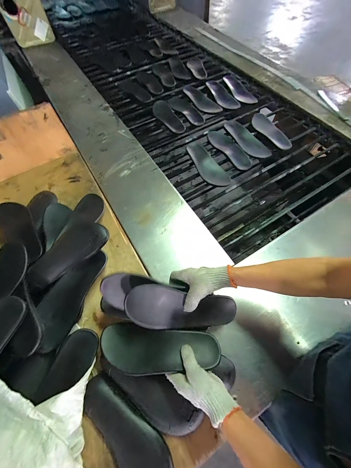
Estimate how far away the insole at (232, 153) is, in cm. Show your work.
Endpoints: (210, 131), (249, 168)
Physical span: about 23.5 cm
Span in the image = sqrt((249 - 210)^2 + (168 - 131)^2) = 54 px
Focal length: about 190 px
Depth = focal length * physical span / span in the image = 190 * 23.5 / 54 = 82.7 cm
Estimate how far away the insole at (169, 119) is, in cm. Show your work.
Endpoints: (155, 102), (180, 133)
Physical span: about 19.6 cm
Span in the image = sqrt((180 - 155)^2 + (133 - 102)^2) = 40 px
Depth = focal length * physical span / span in the image = 190 * 19.6 / 40 = 93.1 cm
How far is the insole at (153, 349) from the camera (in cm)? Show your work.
Endpoints: (100, 345), (219, 360)
Physical span: about 26.4 cm
Span in the image = sqrt((219 - 100)^2 + (360 - 345)^2) = 120 px
Depth = focal length * physical span / span in the image = 190 * 26.4 / 120 = 41.8 cm
